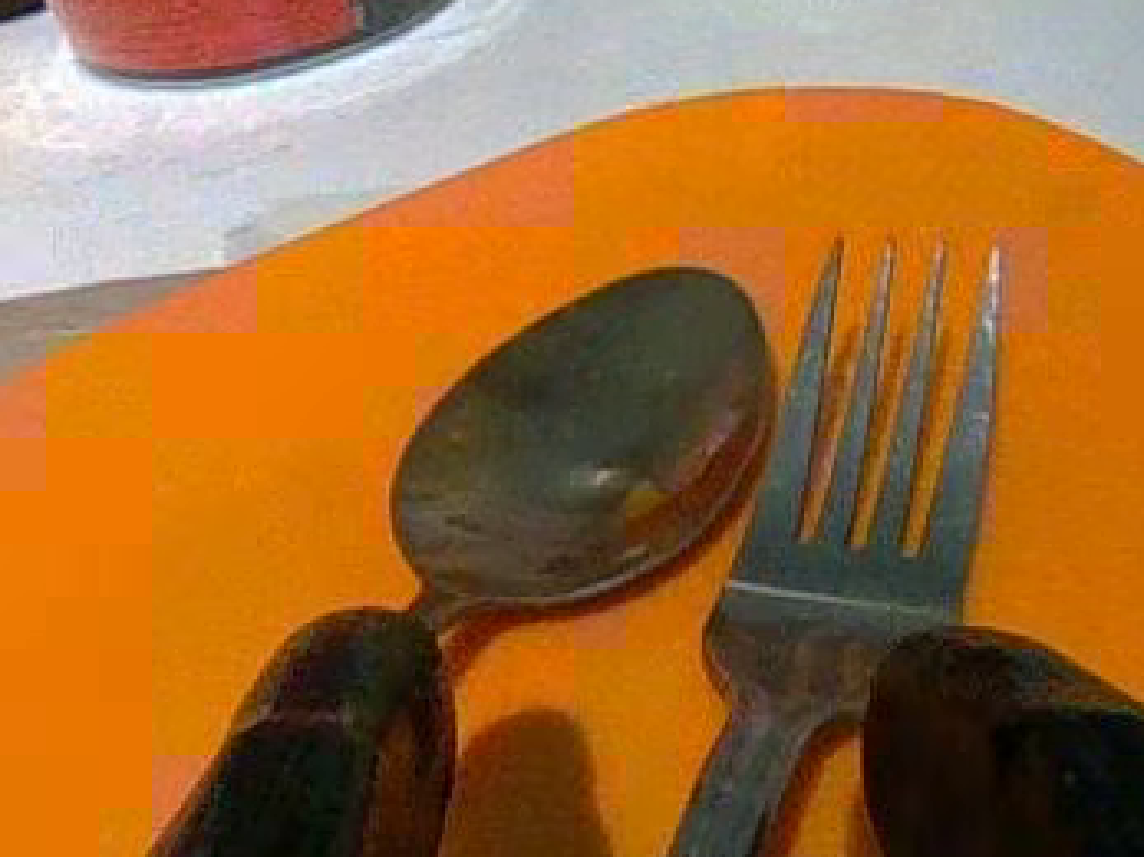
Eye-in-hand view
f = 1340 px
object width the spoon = 4.6 cm
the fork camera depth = 13.6 cm
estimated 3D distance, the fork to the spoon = 2.9 cm
